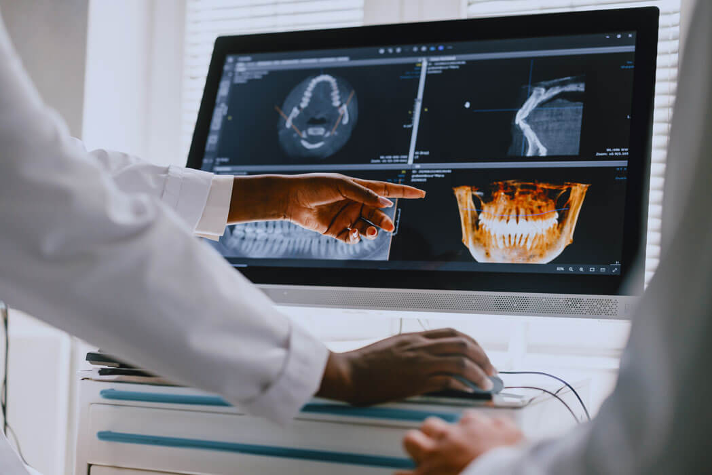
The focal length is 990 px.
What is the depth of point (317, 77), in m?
1.58
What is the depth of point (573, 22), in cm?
144.7
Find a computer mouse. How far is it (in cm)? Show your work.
Pixel: (481, 391)
Edge pixels: (455, 378), (503, 387)
Size in pixels = √((503 - 455)² + (387 - 378)²) = 49 px
Actual size ≈ 5.5 cm
Depth = focal length × actual size / size in pixels = 990 × 5.5 / 49 = 111.1 cm
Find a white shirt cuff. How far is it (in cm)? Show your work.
Pixel: (293, 378)
Edge pixels: (269, 418), (317, 339)
Size in pixels = √((317 - 269)² + (418 - 339)²) = 92 px
Actual size ≈ 9.2 cm
Depth = focal length × actual size / size in pixels = 990 × 9.2 / 92 = 99.0 cm
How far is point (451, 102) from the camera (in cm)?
148.2
